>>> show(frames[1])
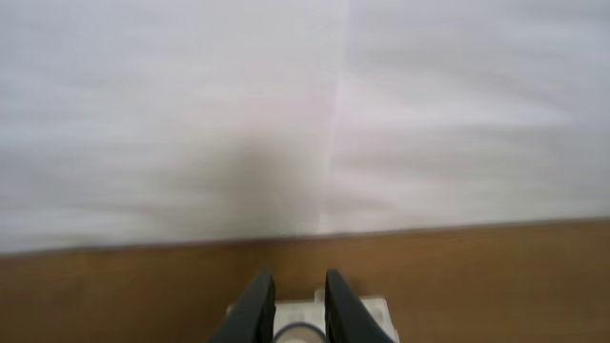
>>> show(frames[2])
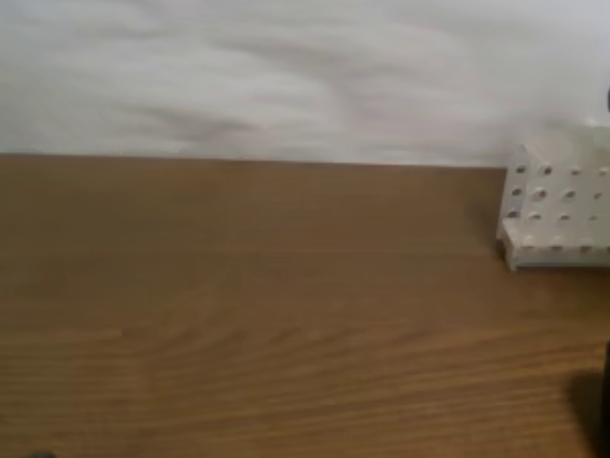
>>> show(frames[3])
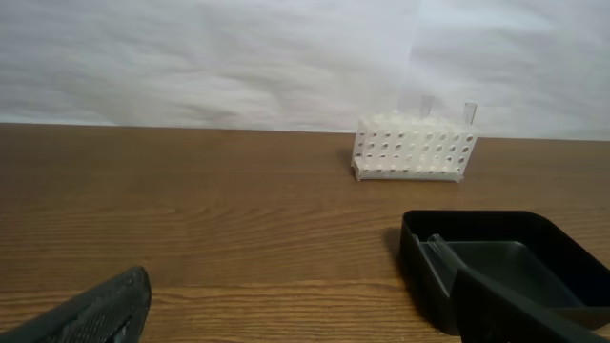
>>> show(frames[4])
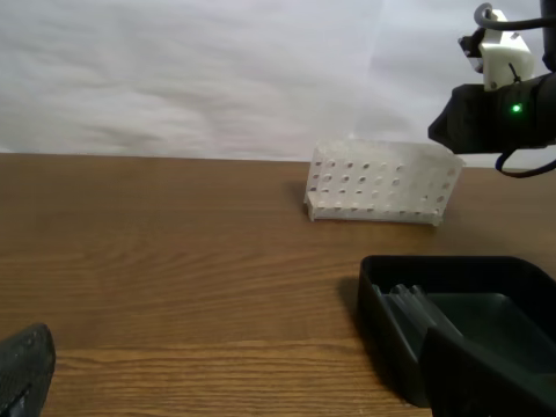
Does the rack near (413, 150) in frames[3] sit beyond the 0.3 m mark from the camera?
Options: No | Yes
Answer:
Yes
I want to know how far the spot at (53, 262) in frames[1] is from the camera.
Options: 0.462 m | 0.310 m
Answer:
0.462 m
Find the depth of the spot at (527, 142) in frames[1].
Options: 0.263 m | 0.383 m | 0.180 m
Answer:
0.383 m
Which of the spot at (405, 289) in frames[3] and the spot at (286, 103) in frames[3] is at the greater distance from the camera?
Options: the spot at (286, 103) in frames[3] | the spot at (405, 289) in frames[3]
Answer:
the spot at (286, 103) in frames[3]
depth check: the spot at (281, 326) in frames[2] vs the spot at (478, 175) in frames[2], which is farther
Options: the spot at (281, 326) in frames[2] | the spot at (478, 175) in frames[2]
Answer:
the spot at (478, 175) in frames[2]
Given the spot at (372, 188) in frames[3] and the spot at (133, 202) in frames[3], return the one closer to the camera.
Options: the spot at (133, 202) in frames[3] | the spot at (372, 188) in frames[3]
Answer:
the spot at (133, 202) in frames[3]
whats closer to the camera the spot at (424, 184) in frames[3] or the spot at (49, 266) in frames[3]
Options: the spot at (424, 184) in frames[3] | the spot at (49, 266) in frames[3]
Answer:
the spot at (49, 266) in frames[3]
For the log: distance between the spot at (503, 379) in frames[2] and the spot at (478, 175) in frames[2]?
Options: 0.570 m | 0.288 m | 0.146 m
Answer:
0.288 m
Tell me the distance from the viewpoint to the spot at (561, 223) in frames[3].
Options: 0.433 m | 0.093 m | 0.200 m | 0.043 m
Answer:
0.433 m
